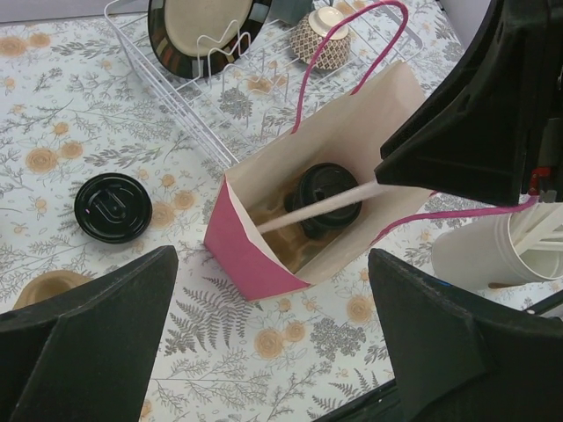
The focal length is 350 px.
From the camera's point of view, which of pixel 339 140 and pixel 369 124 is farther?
pixel 339 140

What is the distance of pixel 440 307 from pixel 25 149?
1.875ft

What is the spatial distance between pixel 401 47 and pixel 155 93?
0.50 meters

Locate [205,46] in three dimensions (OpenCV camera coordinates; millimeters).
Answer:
(-107, -261, 531)

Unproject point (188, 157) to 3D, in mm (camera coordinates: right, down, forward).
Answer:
(-133, -87, 535)

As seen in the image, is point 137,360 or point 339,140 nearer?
point 137,360

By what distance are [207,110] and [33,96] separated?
10.05 inches

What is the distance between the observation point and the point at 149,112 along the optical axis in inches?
21.38

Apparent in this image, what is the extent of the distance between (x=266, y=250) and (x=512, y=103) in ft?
0.57

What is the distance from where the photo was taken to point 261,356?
46.9 cm

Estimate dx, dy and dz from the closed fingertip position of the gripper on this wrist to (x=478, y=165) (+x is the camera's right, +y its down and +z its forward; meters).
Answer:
(0.108, -0.043, 0.029)

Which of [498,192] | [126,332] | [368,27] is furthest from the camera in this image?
[368,27]

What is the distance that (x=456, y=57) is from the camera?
0.75 metres

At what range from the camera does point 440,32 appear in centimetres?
76.7

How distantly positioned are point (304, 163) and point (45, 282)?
0.33m

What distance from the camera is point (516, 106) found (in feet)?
0.48

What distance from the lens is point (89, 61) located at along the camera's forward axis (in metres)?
0.55

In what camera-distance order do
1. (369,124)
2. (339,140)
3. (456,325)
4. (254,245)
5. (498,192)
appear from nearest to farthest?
(456,325)
(498,192)
(254,245)
(369,124)
(339,140)

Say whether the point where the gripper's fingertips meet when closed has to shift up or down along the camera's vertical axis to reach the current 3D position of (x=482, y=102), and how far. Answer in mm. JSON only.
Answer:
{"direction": "up", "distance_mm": 68}

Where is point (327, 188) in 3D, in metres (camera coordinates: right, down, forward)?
(0.067, -0.033, 0.440)

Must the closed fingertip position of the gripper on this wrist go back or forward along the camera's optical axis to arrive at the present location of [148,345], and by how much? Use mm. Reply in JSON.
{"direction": "back", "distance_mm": 31}

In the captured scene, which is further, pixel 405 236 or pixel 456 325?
pixel 405 236

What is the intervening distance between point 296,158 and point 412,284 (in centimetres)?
29.3

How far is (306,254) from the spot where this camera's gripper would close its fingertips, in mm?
345

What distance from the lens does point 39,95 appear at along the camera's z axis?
0.51 meters

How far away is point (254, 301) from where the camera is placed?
488 millimetres

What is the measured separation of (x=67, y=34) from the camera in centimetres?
55.4
